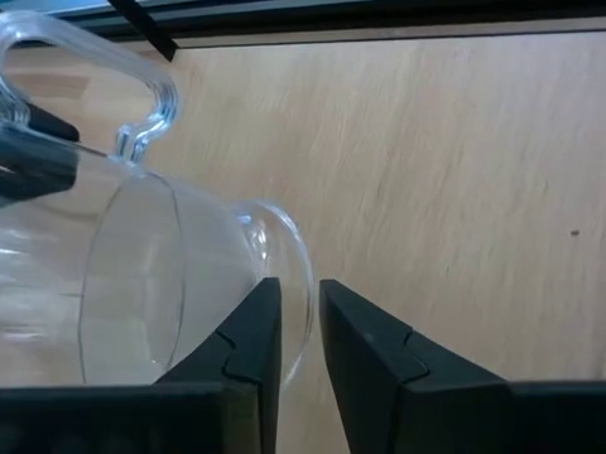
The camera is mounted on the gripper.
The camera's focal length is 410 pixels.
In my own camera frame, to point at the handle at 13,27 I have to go up.
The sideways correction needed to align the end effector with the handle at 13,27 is 0.070 m left.
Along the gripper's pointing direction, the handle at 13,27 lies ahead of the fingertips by 0.009 m.
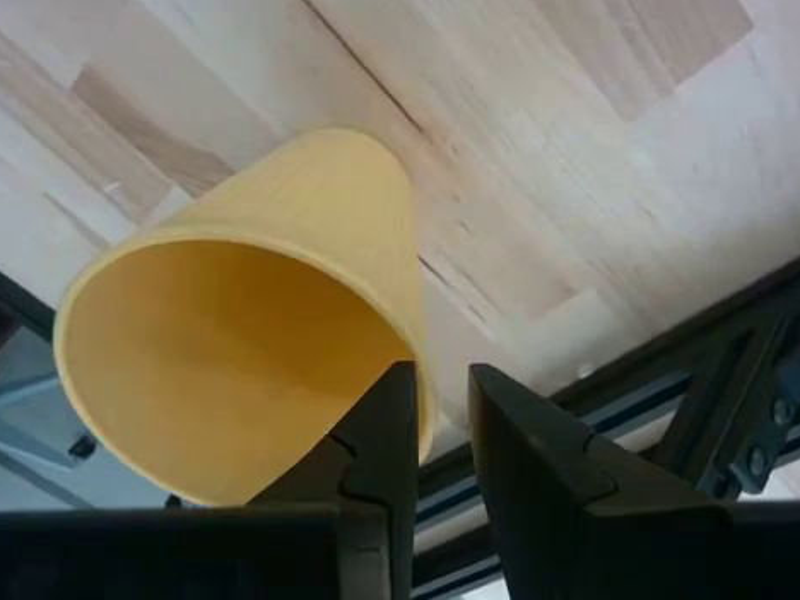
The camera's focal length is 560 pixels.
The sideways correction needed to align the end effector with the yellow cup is 0.060 m left.
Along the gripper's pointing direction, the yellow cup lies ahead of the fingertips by 0.060 m.
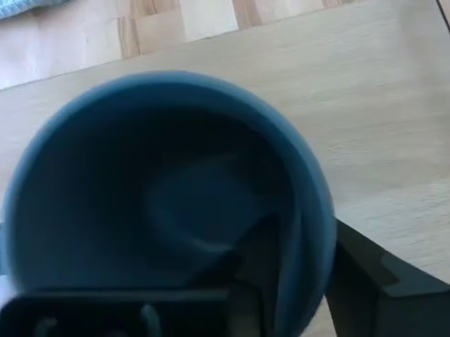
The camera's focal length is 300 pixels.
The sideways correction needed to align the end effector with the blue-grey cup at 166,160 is 0.056 m left.
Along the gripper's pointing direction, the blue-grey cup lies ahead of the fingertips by 0.031 m.
